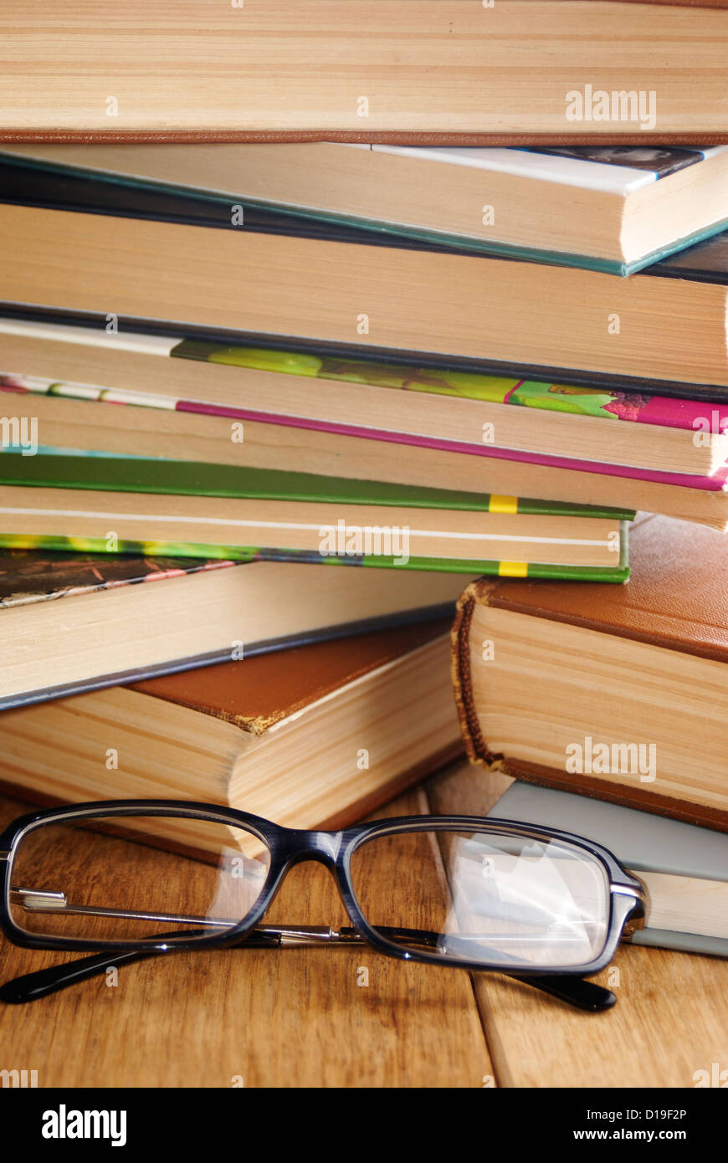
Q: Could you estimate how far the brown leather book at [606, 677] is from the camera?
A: 0.380 m
